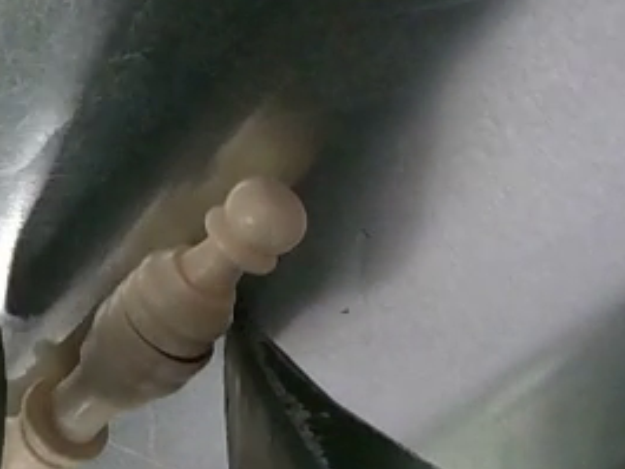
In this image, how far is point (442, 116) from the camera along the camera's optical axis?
0.131 meters

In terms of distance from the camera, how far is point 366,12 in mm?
123

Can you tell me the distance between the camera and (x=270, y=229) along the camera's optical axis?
0.420ft

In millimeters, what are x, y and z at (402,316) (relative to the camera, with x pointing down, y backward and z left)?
(13, -150, -13)

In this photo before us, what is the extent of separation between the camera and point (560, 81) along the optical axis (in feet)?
0.422

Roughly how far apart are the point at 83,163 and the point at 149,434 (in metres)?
0.056

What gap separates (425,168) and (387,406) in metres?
0.046

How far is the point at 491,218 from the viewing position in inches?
5.52

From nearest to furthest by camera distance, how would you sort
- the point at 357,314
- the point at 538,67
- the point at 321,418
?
the point at 321,418 → the point at 538,67 → the point at 357,314

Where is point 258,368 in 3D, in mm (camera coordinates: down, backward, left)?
(17, -121, 7)

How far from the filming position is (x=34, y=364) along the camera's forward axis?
6.13 inches

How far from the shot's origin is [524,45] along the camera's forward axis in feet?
0.412

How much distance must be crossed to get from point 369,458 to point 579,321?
2.59 inches

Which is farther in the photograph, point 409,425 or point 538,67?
point 409,425

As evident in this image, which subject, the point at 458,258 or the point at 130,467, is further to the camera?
the point at 130,467

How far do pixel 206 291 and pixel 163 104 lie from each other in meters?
0.027

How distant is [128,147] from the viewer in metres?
0.133

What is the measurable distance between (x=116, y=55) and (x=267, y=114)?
0.023 metres

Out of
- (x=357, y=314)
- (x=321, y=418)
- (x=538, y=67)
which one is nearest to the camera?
(x=321, y=418)

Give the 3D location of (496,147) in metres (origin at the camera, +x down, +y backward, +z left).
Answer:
(-0.012, -0.134, -0.025)

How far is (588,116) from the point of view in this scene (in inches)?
5.17

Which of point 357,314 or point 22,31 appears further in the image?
point 357,314
